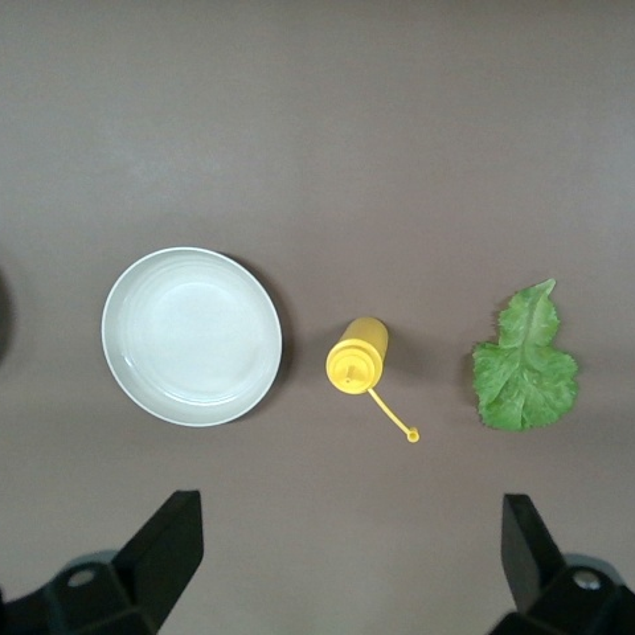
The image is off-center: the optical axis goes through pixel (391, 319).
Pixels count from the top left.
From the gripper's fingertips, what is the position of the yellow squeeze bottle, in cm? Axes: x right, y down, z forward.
[-1.6, -3.1, 25.6]

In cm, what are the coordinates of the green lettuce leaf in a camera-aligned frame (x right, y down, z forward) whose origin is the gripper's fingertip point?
[15.4, -1.2, 38.2]

